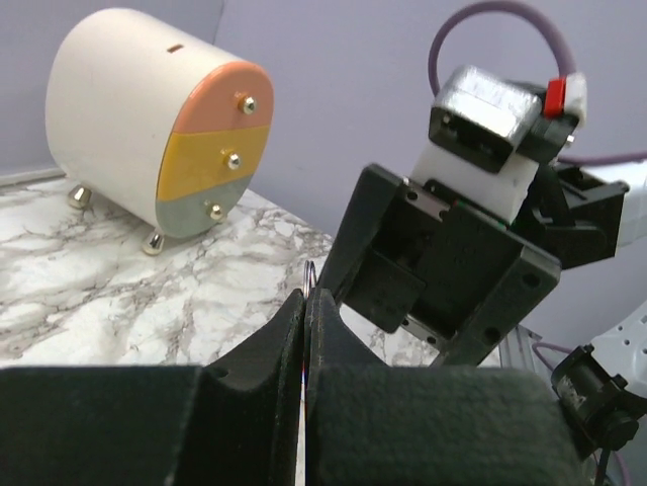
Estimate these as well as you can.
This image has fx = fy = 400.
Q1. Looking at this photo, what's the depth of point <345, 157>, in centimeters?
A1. approximately 76.4 cm

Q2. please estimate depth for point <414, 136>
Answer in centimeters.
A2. approximately 71.1 cm

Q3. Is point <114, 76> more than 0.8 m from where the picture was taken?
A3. no

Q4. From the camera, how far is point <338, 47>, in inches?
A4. approximately 27.6 in

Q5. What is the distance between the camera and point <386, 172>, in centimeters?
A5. approximately 20.5 cm

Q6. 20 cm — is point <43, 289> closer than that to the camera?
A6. no

